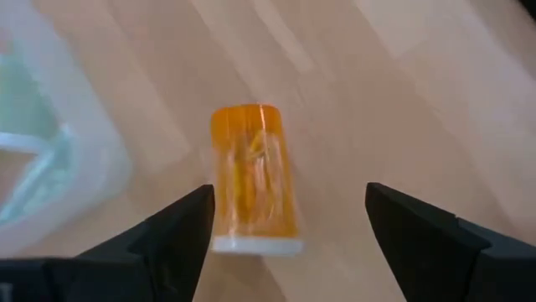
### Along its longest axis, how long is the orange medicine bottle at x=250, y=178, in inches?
2.8

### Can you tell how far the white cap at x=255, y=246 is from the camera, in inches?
4.7

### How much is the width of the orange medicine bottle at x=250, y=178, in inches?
1.5

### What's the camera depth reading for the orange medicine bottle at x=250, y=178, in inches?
5.0

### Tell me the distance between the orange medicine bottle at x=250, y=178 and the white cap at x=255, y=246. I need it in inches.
1.2

